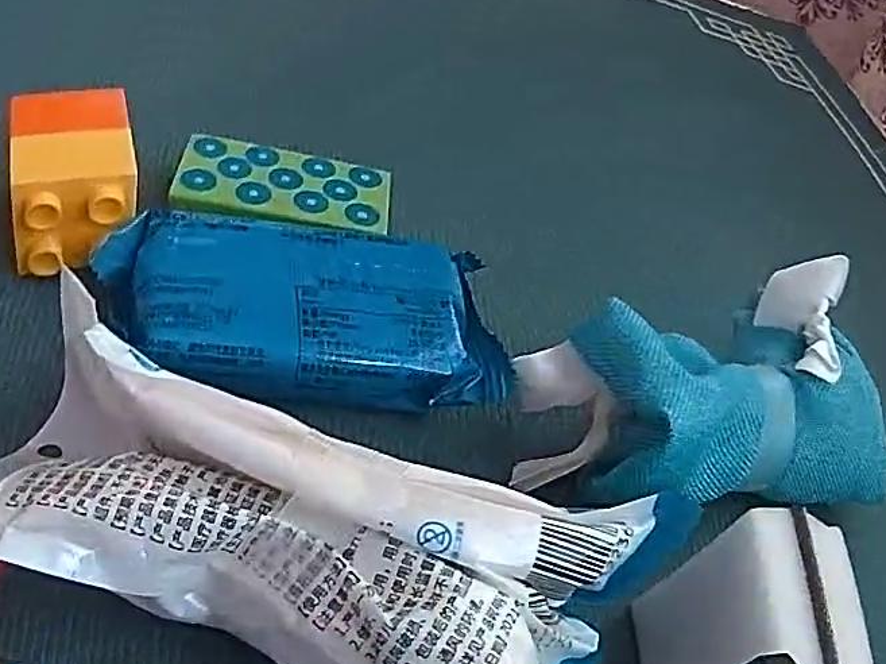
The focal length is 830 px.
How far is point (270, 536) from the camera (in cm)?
13.3
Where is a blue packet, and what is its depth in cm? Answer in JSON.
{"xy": [300, 319], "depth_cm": 18.5}
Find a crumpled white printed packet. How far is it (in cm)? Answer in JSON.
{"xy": [333, 555], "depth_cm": 13.3}
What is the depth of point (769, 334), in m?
0.211
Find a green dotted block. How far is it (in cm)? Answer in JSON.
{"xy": [282, 180], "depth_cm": 22.3}
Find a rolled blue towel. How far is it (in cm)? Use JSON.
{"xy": [738, 406], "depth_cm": 18.1}
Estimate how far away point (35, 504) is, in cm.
12.6
